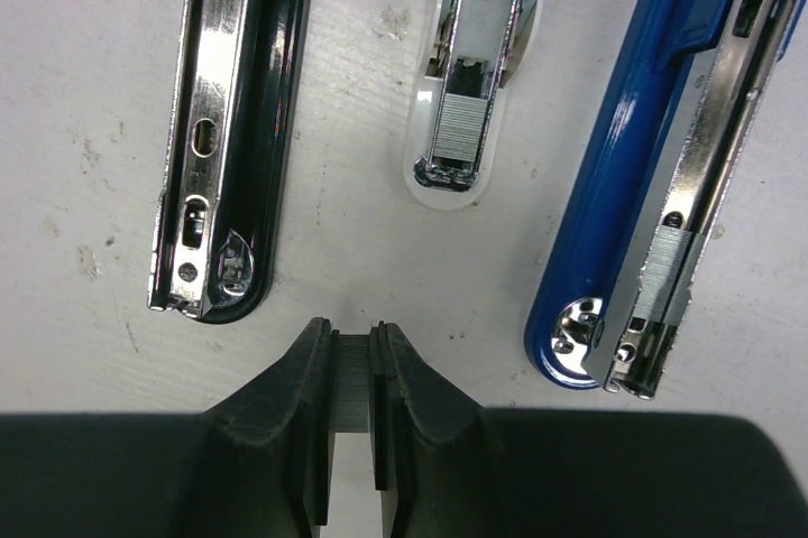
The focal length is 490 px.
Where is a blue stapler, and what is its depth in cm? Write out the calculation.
Pixel: (705, 45)
Endpoints: (585, 155), (719, 207)
Size in pixels = √((719 − 585)² + (207 − 155)²) = 144 px
Physical size ≈ 3.9 cm
Distance from the camera = focal length × physical size ÷ size in pixels = 490 × 3.9 ÷ 144 = 13.3 cm
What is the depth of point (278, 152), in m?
0.150
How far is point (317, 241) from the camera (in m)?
0.162
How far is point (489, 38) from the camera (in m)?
0.128
